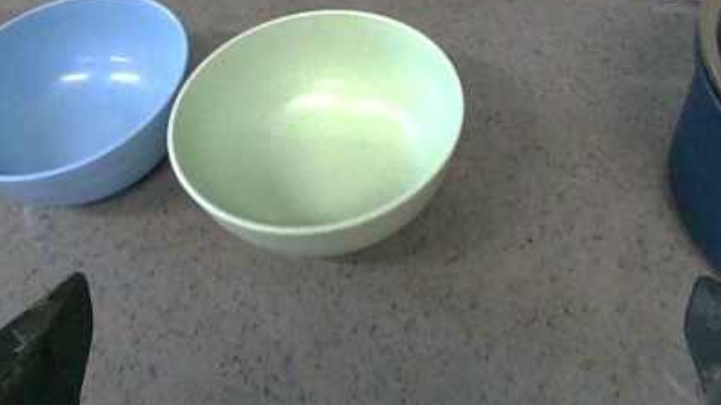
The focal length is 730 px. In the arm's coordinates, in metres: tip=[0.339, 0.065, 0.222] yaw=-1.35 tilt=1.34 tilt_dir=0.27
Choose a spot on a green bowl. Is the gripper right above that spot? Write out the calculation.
Green bowl: pixel (316, 128)
Where the gripper would land: below the picture
Offset right in the picture ≈ -0.040 m
Offset up in the picture ≈ 0.220 m
Picture right, in the arm's axes = (cos(yaw), sin(yaw)) = (cos(-1.35), sin(-1.35)) = (0.219, -0.976)
Picture up, in the arm's axes = (-sin(yaw), cos(yaw)) = (0.976, 0.219)
Move = offset right * picture right + offset up * picture up = -0.040 * (0.219, -0.976) + 0.220 * (0.976, 0.219) = (0.206, 0.087) m
Goal = tip + move = (0.339, 0.065) + (0.206, 0.087) = (0.545, 0.152) m
Distance to move = sqrt(0.206^2 + 0.087^2) = 0.224 m
Lined up (within 0.02 m)? 0.224 >= 0.02, so no
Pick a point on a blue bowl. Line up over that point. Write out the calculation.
Blue bowl: pixel (49, 115)
Where the gripper would land: below the picture
Offset right in the picture ≈ -0.193 m
Offset up in the picture ≈ 0.246 m
Picture right, in the arm's axes = (cos(yaw), sin(yaw)) = (cos(-1.35), sin(-1.35)) = (0.219, -0.976)
Picture up, in the arm's axes = (-sin(yaw), cos(yaw)) = (0.976, 0.219)
Move = offset right * picture right + offset up * picture up = -0.193 * (0.219, -0.976) + 0.246 * (0.976, 0.219) = (0.198, 0.242) m
Goal = tip + move = (0.339, 0.065) + (0.198, 0.242) = (0.537, 0.307) m
Distance to move = sqrt(0.198^2 + 0.242^2) = 0.313 m
Lined up already (within 0.02 m)? 0.313 >= 0.02, so no
